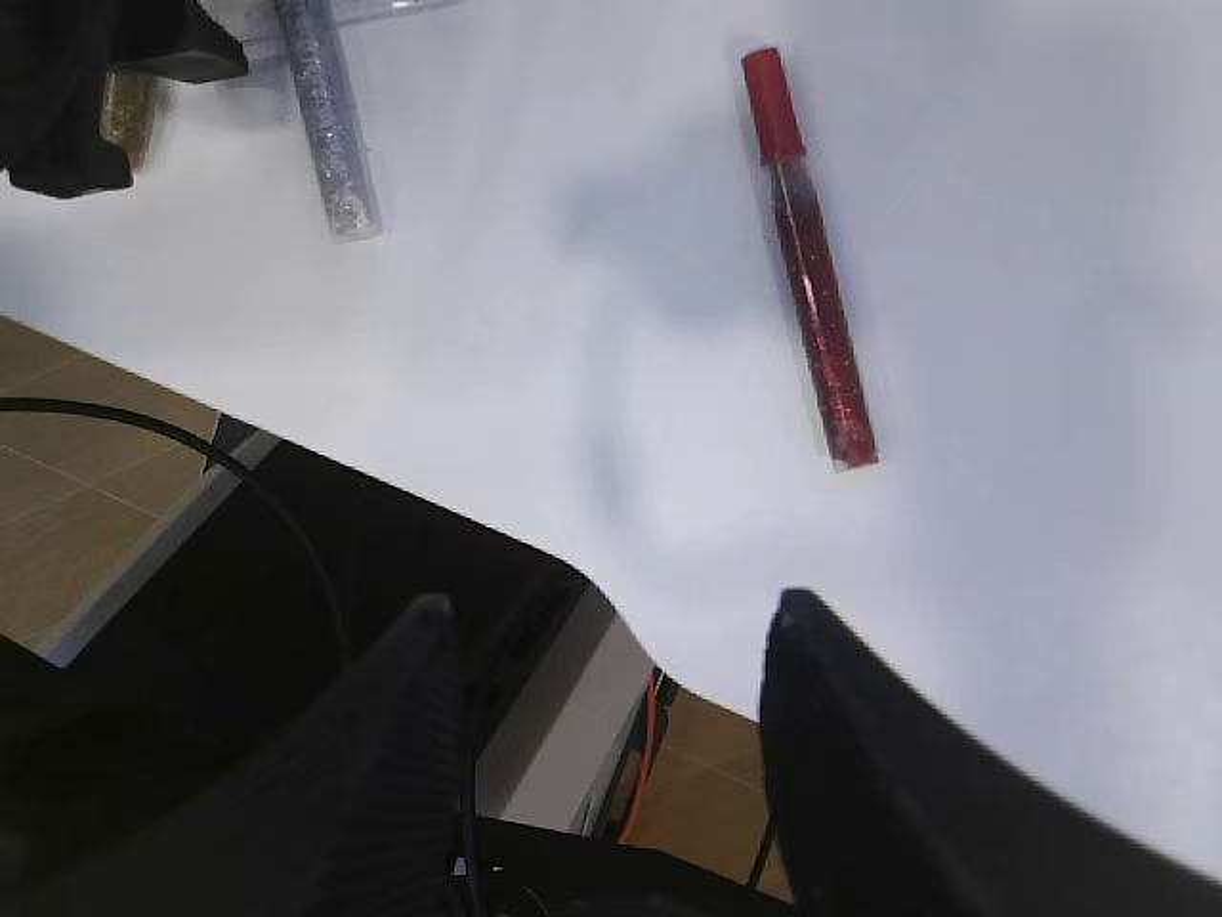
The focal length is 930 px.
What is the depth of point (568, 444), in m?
0.314
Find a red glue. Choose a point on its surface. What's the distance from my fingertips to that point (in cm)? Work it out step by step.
Where the fingertips would meet: pixel (605, 618), depth ≈ 12.1 cm
Red glue: pixel (812, 287), depth ≈ 28.6 cm
Ahead = object depth − fingertip depth = 28.6 − 12.1 = 16.5 cm
Right of the fingertips ≈ 6.2 cm
Down from the fingertips ≈ -6.6 cm
Total distance = √(ahead² + right² + down²) = √(16.5² + 6.2² + (-6.6)²) = 18.8 cm
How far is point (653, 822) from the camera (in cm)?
122.5
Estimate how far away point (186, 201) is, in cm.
32.3
